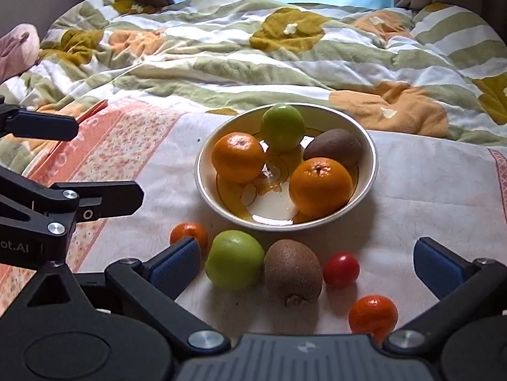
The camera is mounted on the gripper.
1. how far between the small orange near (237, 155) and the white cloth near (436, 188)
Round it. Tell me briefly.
The small orange near (237, 155) and the white cloth near (436, 188) are 23cm apart.
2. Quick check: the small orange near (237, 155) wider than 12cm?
Nope.
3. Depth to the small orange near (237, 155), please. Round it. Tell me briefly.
The range from the camera to the small orange near (237, 155) is 36cm.
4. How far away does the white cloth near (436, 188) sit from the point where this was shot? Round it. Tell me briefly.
Looking through the camera, the white cloth near (436, 188) is about 37cm away.
